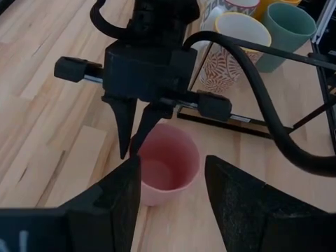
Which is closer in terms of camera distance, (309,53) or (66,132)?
(66,132)

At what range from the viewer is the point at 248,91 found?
1.396ft

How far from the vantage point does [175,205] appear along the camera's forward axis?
33.9 cm

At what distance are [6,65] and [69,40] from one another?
126 millimetres

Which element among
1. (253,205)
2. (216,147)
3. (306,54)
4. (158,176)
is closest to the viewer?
(253,205)

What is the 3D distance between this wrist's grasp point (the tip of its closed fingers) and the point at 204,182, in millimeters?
273

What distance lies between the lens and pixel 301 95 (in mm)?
521

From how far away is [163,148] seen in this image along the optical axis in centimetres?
32.0

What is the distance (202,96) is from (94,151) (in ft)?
0.683

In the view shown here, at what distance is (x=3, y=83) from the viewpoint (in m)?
0.372

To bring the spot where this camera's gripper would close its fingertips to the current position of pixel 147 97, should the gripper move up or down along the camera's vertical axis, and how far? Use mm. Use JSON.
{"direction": "up", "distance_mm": 46}

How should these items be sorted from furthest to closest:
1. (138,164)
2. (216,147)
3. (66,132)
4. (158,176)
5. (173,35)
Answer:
(216,147) → (66,132) → (158,176) → (173,35) → (138,164)

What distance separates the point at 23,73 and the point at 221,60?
1.121 ft

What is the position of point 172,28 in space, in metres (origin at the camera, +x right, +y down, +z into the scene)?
(0.003, -0.090, 0.210)

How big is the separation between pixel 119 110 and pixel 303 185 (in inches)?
14.00

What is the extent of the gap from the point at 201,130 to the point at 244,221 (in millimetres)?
346

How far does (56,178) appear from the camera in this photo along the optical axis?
0.319 meters

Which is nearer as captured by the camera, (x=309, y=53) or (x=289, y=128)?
(x=289, y=128)

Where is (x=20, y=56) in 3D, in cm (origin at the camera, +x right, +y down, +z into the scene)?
(-27.5, -12.9, 40.6)

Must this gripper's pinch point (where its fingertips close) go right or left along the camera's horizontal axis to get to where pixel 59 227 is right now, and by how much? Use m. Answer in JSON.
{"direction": "left", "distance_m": 0.021}

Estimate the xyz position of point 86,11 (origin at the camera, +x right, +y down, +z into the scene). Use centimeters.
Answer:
(-18.6, -26.1, 50.6)

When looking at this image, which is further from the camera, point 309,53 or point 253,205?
point 309,53

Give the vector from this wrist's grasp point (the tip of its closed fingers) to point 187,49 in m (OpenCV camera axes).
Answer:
(0.013, -0.090, 0.098)

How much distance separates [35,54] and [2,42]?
0.070 m

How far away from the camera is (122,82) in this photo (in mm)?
199

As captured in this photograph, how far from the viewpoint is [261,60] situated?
0.444 m

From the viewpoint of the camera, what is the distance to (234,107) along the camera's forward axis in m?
0.399
